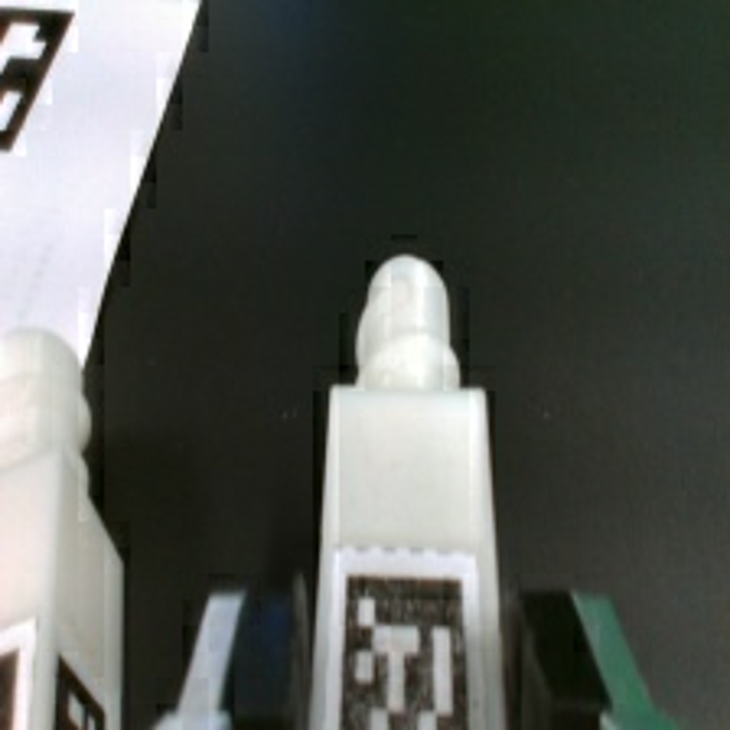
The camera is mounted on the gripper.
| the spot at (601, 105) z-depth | 182 millimetres. |
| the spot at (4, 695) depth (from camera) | 83 millimetres. |
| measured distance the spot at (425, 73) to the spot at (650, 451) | 107 millimetres. |
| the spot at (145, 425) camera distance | 138 millimetres. |
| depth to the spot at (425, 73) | 192 millimetres. |
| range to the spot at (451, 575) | 85 millimetres. |
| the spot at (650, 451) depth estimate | 132 millimetres. |
